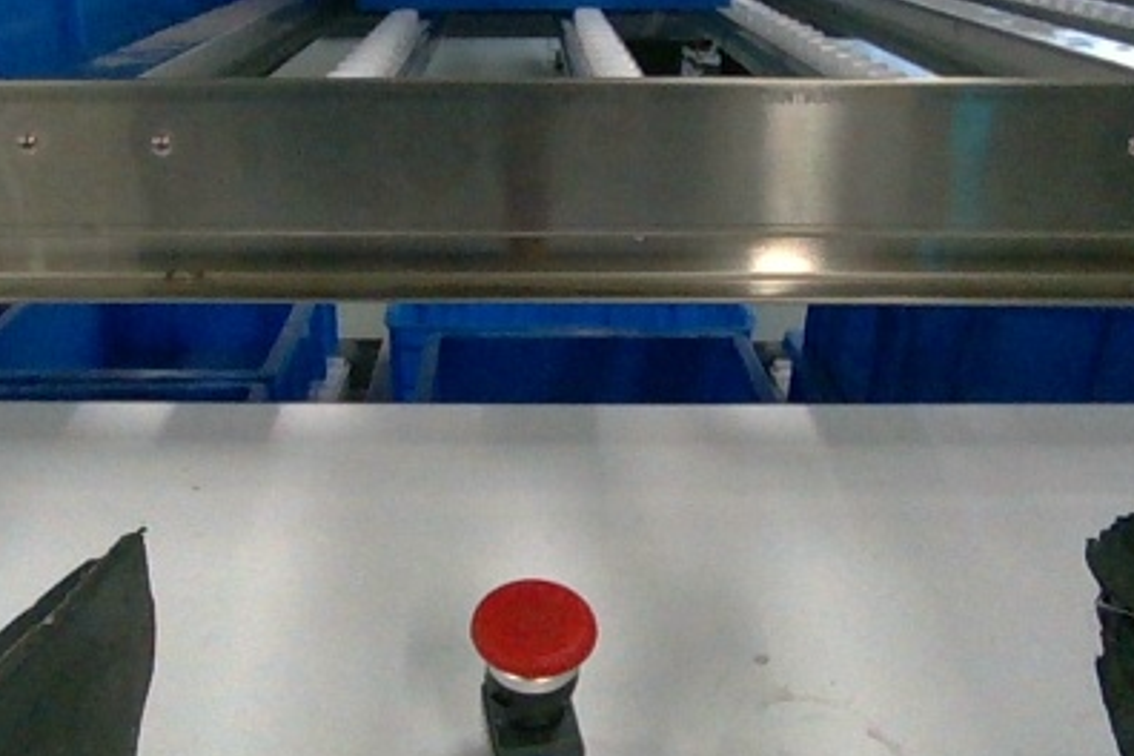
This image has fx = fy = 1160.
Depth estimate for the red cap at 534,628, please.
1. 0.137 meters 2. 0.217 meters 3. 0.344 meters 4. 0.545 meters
3.
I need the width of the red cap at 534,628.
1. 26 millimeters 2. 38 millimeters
2.
